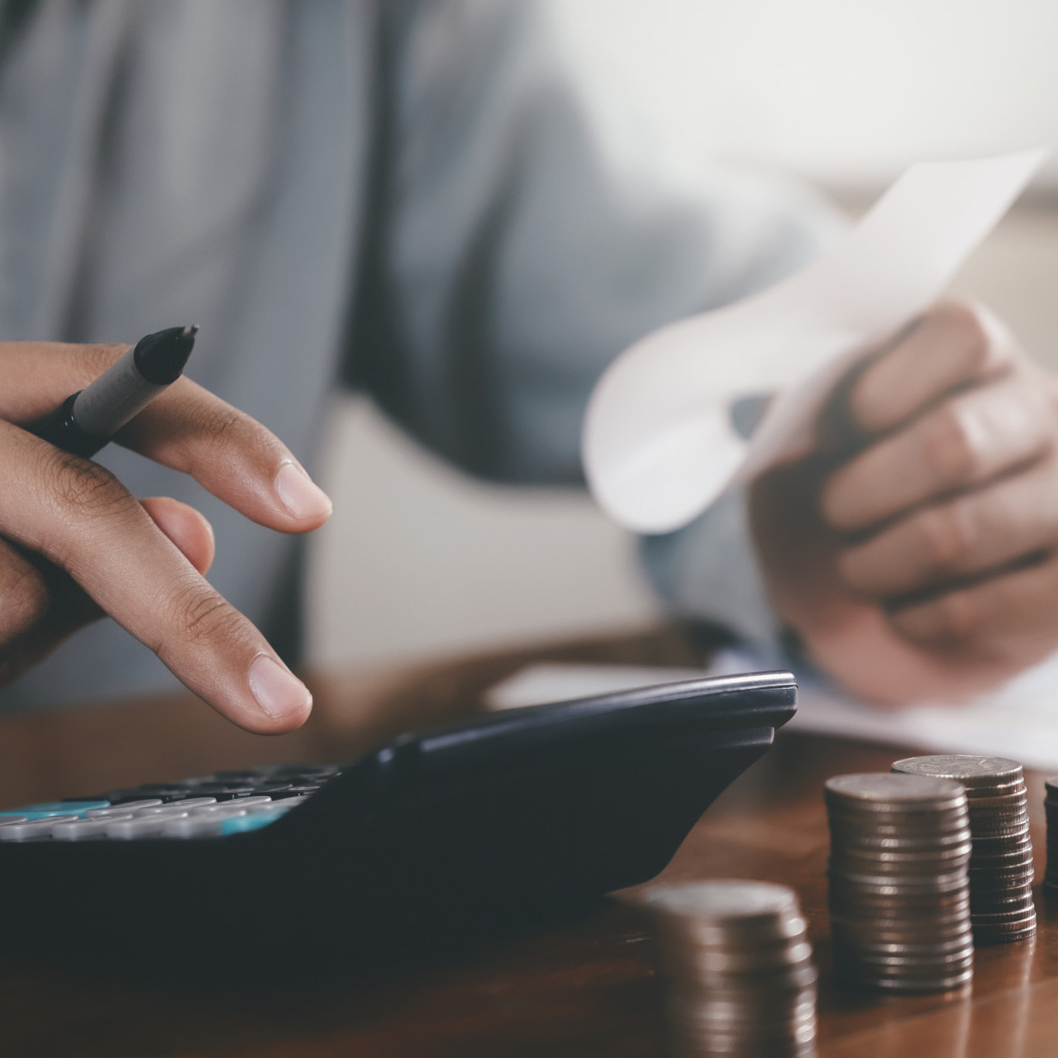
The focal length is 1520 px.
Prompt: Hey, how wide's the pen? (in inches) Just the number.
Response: 0.5

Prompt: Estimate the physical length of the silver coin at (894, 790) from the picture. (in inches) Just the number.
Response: 0.9

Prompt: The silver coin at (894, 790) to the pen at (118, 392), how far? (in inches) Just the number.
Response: 7.0

